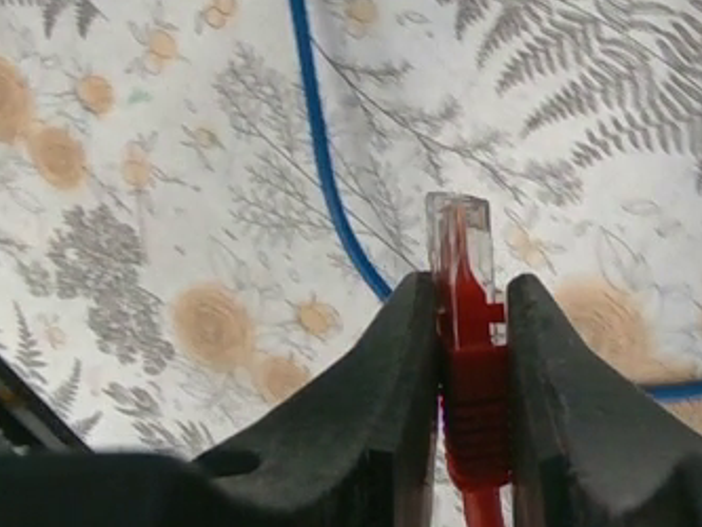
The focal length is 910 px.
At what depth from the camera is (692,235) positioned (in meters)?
0.317

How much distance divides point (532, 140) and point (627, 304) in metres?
0.072

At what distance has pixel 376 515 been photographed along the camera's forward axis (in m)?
0.070

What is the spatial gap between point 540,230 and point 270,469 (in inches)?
11.11

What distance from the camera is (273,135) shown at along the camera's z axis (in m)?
0.382

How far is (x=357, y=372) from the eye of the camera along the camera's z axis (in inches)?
3.98

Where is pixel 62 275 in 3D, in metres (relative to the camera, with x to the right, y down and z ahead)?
(-0.135, 0.004, 0.458)

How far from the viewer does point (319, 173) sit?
34.7 centimetres

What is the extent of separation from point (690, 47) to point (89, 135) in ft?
0.869

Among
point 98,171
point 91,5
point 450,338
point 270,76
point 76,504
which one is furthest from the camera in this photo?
point 98,171

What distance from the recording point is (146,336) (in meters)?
0.447

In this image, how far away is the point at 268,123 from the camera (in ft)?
1.248

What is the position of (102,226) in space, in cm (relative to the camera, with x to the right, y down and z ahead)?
(-11.2, -1.8, 43.8)

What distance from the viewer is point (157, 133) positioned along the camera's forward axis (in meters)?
0.407

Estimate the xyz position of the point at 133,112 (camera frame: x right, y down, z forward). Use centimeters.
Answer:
(-9.3, -6.6, 40.9)

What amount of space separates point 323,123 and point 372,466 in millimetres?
281

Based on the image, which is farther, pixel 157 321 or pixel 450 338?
pixel 157 321

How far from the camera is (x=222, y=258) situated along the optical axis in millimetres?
413

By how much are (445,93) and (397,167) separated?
37mm

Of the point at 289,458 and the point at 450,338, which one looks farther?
the point at 450,338

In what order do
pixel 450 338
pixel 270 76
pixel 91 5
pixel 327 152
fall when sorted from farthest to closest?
pixel 91 5, pixel 270 76, pixel 327 152, pixel 450 338

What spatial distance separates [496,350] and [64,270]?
1.184 feet

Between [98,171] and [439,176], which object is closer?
[439,176]
